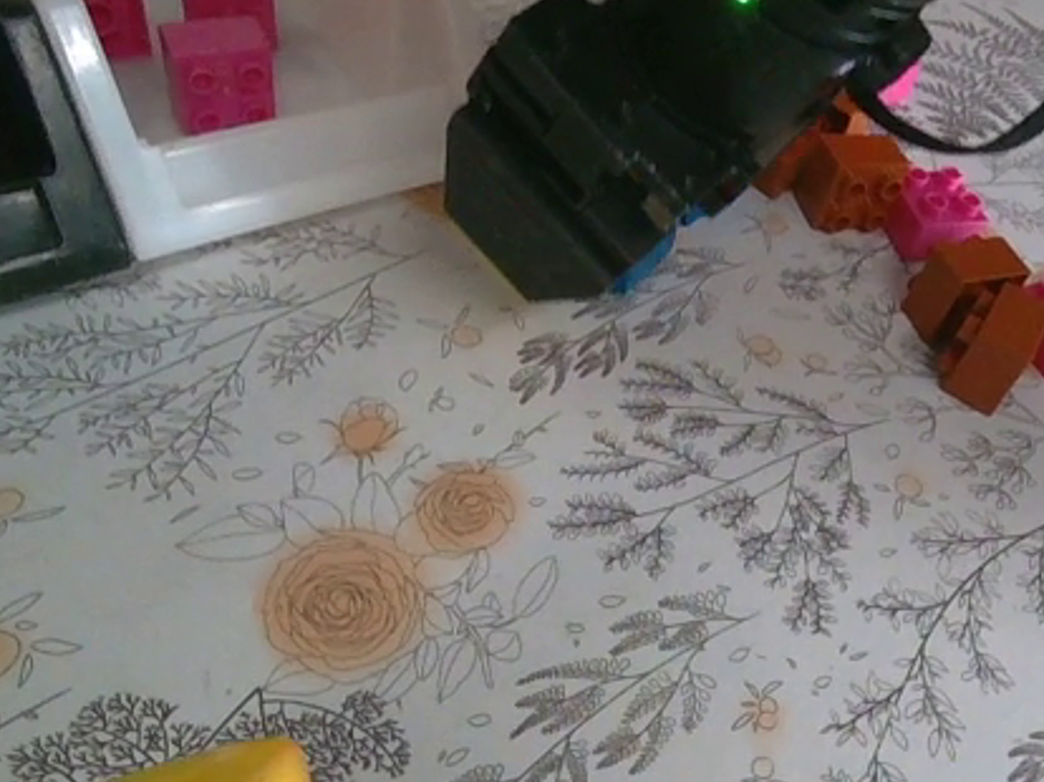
(1) Give me the width of the orange-brown brick at (848, 185), please.
[1] 2 centimetres [2] 4 centimetres
Solution: [2]
